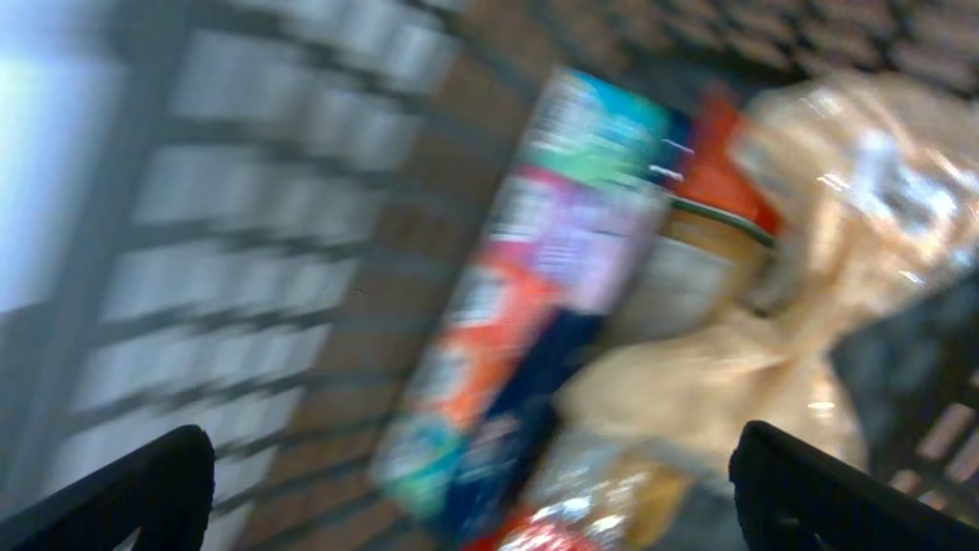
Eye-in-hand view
Q1. Tell me how to nudge the arm so it's aiming right at the basket located at <314, 121>. (Unit: cm) Just the number. Use signs: + is right and down.
A1. (-6.7, -4.2)

Q2. Still short of the basket located at <314, 121> after the jaws advance 6 centimeters straight ahead? Yes or no?
A2. yes

